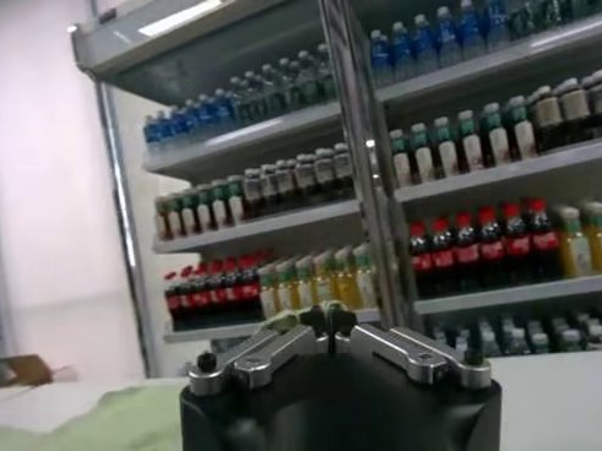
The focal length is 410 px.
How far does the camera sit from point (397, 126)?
147.1 cm

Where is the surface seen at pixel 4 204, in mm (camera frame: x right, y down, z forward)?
(-2012, -145, 2823)

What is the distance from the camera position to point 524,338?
3.836 feet

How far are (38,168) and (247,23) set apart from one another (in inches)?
78.82

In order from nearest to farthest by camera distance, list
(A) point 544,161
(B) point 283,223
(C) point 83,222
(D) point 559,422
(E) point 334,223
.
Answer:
1. (D) point 559,422
2. (A) point 544,161
3. (B) point 283,223
4. (E) point 334,223
5. (C) point 83,222

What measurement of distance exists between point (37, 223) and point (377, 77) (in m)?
2.47

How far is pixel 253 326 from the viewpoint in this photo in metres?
1.44

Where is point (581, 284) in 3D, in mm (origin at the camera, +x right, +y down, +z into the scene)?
(755, 159, 1052)

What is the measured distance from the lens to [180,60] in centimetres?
159.7

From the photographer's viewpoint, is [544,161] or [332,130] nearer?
[544,161]

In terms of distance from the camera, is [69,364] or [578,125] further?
[69,364]

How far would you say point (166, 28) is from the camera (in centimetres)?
143.2

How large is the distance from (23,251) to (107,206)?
0.80 metres

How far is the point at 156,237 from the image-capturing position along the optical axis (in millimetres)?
1683

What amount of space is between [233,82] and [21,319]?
2.40 metres

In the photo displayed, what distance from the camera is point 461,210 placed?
1445mm

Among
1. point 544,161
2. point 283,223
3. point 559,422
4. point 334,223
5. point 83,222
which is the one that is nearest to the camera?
point 559,422

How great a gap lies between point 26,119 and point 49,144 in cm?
26.9

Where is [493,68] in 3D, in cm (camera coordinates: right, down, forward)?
(57.9, -47.3, 119.6)

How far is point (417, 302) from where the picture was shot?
3.989 feet

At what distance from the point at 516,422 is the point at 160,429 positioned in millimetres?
415

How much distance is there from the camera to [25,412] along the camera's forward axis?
28.31 inches
